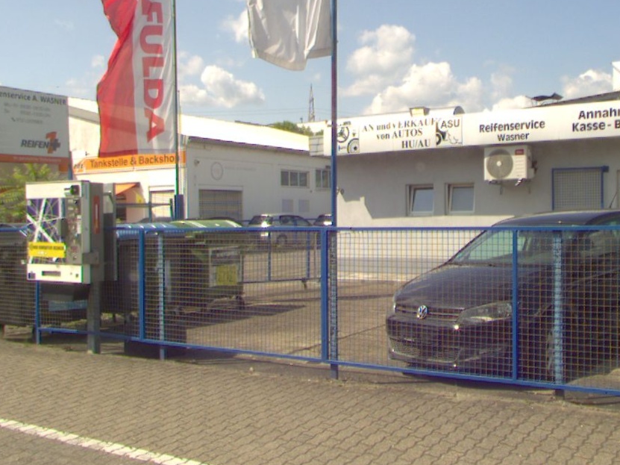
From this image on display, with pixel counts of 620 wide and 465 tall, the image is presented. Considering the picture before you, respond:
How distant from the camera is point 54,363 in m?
7.31

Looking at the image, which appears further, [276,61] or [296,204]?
[296,204]

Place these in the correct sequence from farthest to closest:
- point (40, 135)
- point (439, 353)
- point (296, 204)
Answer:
1. point (296, 204)
2. point (40, 135)
3. point (439, 353)

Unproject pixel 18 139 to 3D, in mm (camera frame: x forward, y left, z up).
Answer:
(10645, 4093, 1272)

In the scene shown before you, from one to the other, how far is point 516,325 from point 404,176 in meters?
11.2

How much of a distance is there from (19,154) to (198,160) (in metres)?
20.4

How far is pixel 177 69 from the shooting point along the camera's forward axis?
1330 centimetres

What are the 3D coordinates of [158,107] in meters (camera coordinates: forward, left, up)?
(13.17, 2.65, 2.12)

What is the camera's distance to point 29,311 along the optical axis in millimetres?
8901

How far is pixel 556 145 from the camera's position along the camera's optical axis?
1438 cm

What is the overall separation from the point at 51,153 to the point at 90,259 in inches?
156

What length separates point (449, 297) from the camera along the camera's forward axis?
583 centimetres

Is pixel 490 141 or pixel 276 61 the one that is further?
pixel 490 141

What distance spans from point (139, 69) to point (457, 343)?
9204mm

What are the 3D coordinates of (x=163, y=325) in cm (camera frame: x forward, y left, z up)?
(751, 147, -91)

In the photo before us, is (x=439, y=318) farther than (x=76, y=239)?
No

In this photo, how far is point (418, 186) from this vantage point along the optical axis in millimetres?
16430

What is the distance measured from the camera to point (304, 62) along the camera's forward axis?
6.57m

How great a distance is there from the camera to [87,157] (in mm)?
33812

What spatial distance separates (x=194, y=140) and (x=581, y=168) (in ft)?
63.1

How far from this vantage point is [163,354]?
7.51m

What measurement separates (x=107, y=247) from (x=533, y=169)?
914cm

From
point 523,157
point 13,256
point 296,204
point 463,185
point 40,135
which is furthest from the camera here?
point 296,204
